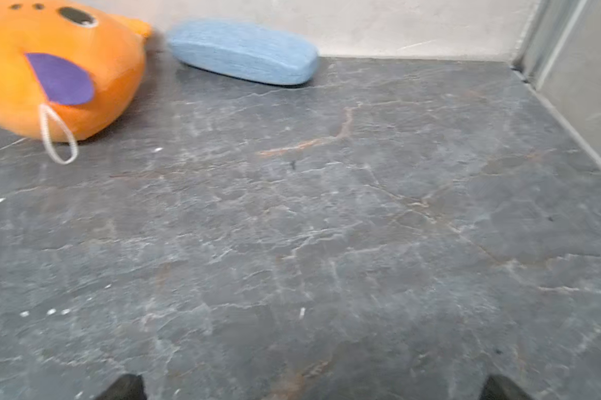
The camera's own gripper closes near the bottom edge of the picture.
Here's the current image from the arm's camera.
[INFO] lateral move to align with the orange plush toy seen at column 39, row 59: left: 16.9 centimeters
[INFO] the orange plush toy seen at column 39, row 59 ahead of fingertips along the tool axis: 15.6 centimeters
